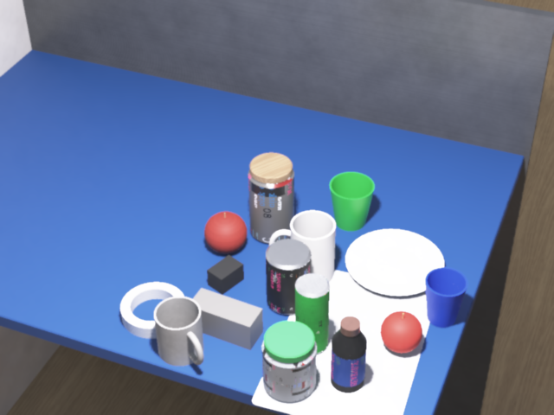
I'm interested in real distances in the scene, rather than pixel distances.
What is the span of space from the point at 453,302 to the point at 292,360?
0.30m

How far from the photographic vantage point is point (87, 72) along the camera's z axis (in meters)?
2.23

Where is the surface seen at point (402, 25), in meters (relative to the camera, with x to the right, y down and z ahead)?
(0.242, -0.352, 1.897)

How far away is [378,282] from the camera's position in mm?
1677

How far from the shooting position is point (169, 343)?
151.6 centimetres

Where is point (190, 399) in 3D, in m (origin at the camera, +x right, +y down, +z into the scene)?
(-0.231, 0.514, 2.632)

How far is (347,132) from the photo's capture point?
6.682ft

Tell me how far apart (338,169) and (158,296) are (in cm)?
48.2

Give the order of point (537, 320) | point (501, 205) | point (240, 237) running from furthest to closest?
point (537, 320) > point (501, 205) > point (240, 237)

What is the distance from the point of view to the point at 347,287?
167.8 cm

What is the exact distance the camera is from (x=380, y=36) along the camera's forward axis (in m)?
1.93

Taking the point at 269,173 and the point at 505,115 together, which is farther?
the point at 505,115

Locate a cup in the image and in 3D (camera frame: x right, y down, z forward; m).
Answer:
(444, 295), at (0.264, 0.138, 1.547)

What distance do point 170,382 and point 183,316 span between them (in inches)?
45.34

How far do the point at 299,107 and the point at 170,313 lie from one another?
0.70 m

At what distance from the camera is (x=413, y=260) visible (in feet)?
5.65

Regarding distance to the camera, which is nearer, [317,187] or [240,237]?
[240,237]

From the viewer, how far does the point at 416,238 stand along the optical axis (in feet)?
5.76

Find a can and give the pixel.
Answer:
(313,306)
